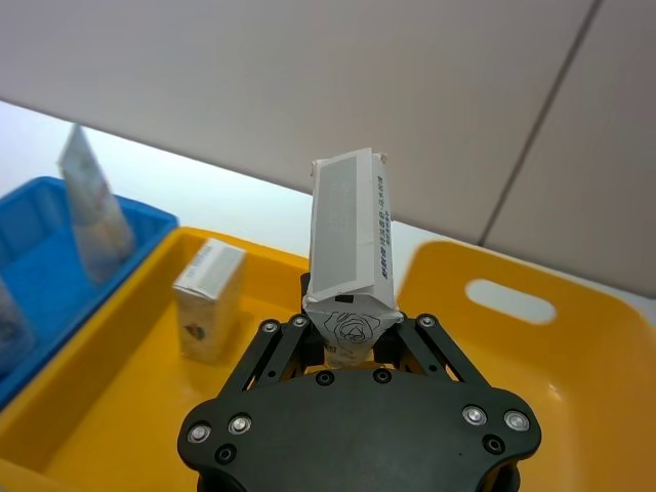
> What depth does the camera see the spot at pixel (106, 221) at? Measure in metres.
0.333 m
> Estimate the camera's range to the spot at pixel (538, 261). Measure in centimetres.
52.5 cm
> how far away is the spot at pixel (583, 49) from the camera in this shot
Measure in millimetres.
368 mm
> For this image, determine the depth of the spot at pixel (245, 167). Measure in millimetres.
623 mm
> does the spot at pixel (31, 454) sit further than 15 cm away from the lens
Yes
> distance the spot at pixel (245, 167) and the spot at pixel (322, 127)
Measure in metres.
0.158 m
